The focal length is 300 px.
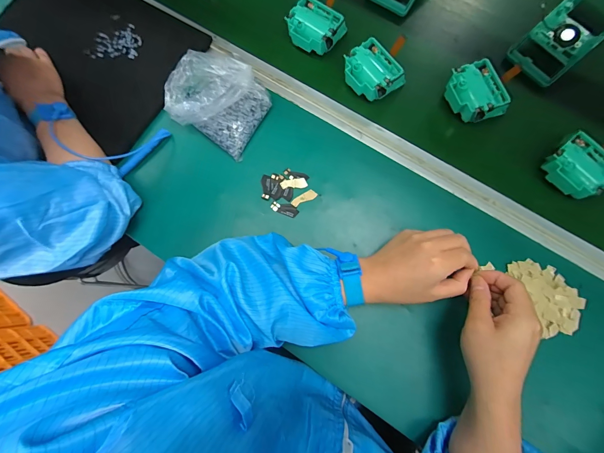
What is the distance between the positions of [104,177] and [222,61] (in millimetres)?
230

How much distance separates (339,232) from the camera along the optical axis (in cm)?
41.7

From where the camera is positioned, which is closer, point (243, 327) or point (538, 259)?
point (243, 327)

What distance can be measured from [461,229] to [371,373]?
23.0 centimetres

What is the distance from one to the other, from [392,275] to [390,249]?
0.033 metres

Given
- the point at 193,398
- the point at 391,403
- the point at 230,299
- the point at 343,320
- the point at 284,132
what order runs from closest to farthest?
the point at 193,398 < the point at 230,299 < the point at 343,320 < the point at 391,403 < the point at 284,132

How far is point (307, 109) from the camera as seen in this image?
0.454 m

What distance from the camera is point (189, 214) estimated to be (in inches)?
17.84

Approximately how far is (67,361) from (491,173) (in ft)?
1.723

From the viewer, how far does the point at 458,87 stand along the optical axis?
0.420 meters

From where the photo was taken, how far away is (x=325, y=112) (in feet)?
1.484

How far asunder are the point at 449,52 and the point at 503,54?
0.093 m

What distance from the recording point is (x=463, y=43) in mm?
457

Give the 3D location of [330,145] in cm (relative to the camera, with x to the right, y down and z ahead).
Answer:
(4.2, -12.0, 44.1)

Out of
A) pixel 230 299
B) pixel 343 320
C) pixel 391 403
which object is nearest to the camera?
pixel 230 299

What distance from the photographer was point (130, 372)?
0.213 m

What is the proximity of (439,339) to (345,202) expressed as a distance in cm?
21.5

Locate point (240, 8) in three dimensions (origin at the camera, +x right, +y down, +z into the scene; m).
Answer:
(-0.110, -0.388, 0.531)

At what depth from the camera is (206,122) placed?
1.412ft

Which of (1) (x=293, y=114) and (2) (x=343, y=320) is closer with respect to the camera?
(2) (x=343, y=320)

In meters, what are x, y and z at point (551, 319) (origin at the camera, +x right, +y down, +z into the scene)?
(0.316, 0.117, 0.377)

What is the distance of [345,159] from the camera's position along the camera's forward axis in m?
0.435
